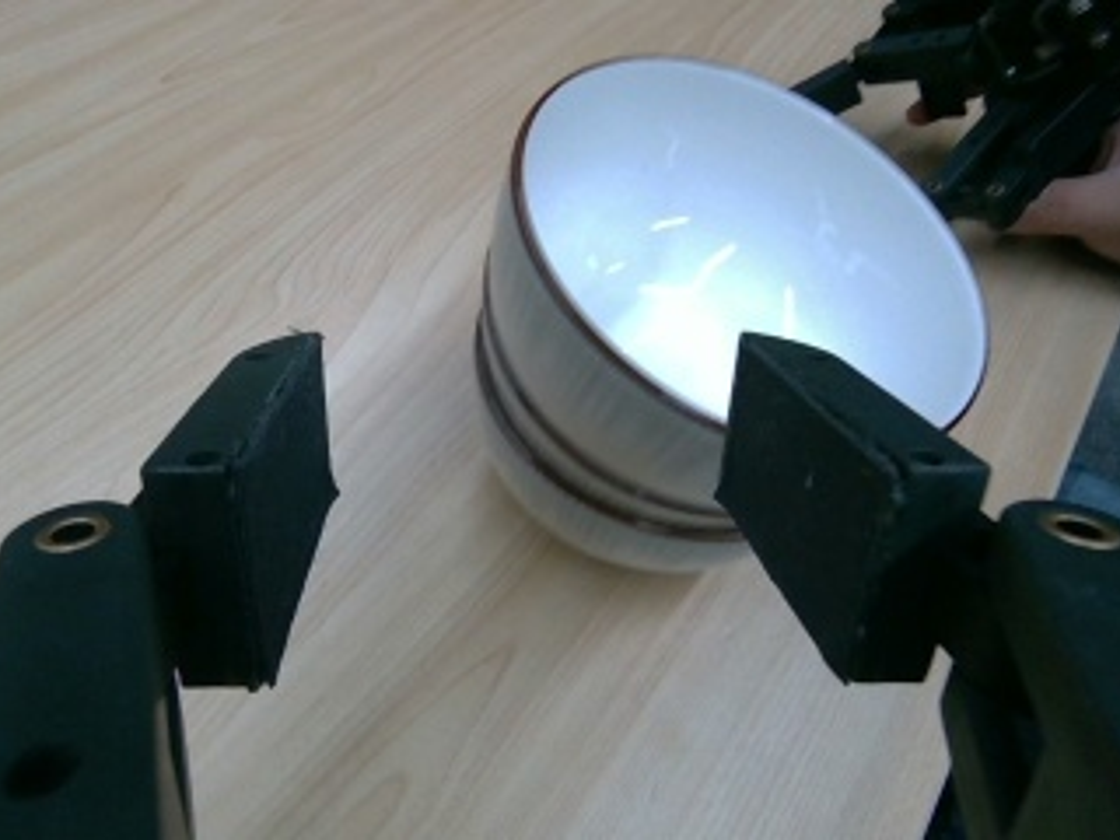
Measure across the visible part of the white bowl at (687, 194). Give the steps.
Real size ≈ 13.1 cm
Edges: (488, 413), (893, 169)
Size in the image = √((893 − 488)² + (413 − 169)²) = 473 px
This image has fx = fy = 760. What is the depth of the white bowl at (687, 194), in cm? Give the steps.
Depth = focal length × real size / size in the image = 760 × 13.1 / 473 = 21.0 cm
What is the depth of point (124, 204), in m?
0.319
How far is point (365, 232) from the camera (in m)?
0.324
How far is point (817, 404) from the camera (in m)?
0.088
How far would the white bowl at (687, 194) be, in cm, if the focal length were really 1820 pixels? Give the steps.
Depth = focal length × real size / size in the image = 1820 × 13.1 / 473 = 50.4 cm
